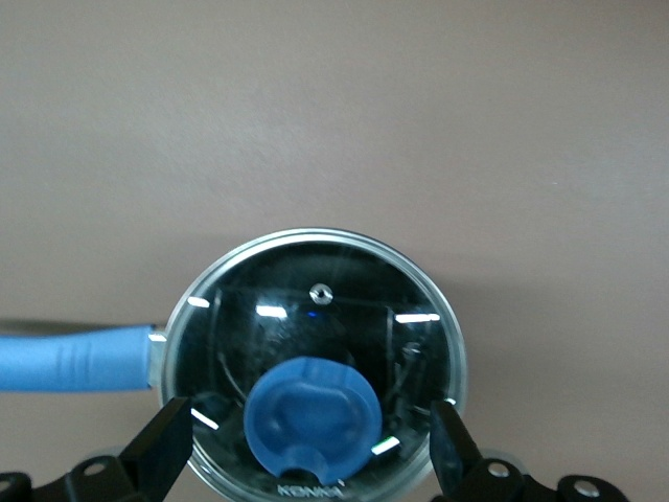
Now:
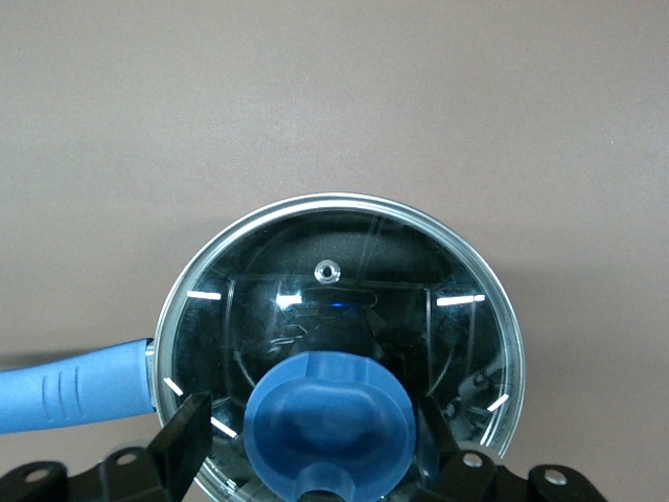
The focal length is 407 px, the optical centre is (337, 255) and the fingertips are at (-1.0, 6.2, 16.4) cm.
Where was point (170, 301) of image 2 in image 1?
[182, 304]
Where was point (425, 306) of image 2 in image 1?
[387, 322]
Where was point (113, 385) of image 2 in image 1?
[120, 361]
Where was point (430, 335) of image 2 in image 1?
[389, 345]
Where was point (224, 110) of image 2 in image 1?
[226, 131]
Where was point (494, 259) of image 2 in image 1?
[452, 276]
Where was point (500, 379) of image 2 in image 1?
[445, 385]
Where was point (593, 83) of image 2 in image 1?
[541, 132]
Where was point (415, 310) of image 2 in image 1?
[381, 325]
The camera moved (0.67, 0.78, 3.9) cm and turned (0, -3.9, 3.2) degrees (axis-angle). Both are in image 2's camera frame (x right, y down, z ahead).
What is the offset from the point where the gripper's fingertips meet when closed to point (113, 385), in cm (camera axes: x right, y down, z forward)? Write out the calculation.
Match in image 1: (120, 361)
Lens distortion: small
Corrected for the turn = (120, 361) rotated by (0, 3.9, -3.2) degrees = (160, 368)
Disparity in x = 160 - 113 = 47 px
Pixels from centre = 160 - 337 = -177 px
Depth = (focal length · move right - pixels from centre · move ahead) / disparity = (407 · 0.67 - (-177) · 3.9) / 47 = (272.69 - (-690.3)) / 47 = 962.99 / 47 = 20.5 cm
Right of the camera = (x - centre x) · depth / focal length = (113 - 337) · 20.5 / 407 = -11.3 cm
Down from the camera = (y - centre y) · depth / focal length = (385 - 255) · 20.5 / 407 = 6.5 cm
From the fingertips = (right, down, depth) - fingertips = (-11.3, 6.5, 20.5) - (-1.0, 6.2, 16.4) = (-10.3, 0.3, 4.1) cm
Would the fingertips close on that exact spot? no
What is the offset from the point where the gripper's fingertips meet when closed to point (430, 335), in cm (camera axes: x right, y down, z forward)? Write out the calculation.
Match in image 1: (389, 345)
Lens distortion: small
Corrected for the turn = (389, 345) rotated by (0, 3.9, -3.2) degrees = (422, 342)
Disparity in x = 422 - 430 = -8 px, too small to triangulate
Depth by eye ≈ 18.0 cm
Right of the camera = (x - centre x) · depth / focal length = (430 - 337) · 18.0 / 407 = 4.1 cm
Down from the camera = (y - centre y) · depth / focal length = (335 - 255) · 18.0 / 407 = 3.5 cm
From the fingertips = (right, down, depth) - fingertips = (4.1, 3.5, 18.0) - (-1.0, 6.2, 16.4) = (5.1, -2.7, 1.6) cm
Would the fingertips close on that exact spot? no
